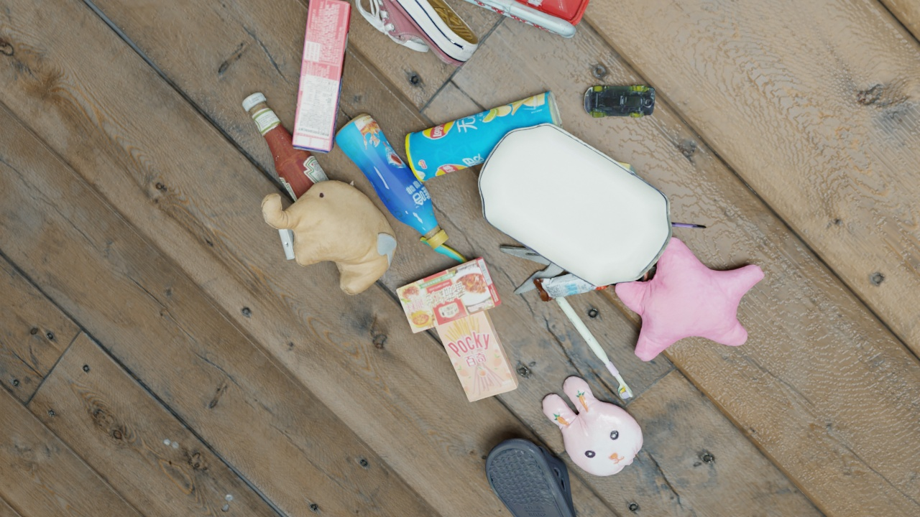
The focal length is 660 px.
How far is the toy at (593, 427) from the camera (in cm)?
101.6
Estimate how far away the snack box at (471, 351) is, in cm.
103.4
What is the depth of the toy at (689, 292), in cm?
90.7
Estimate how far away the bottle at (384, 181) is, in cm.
96.5
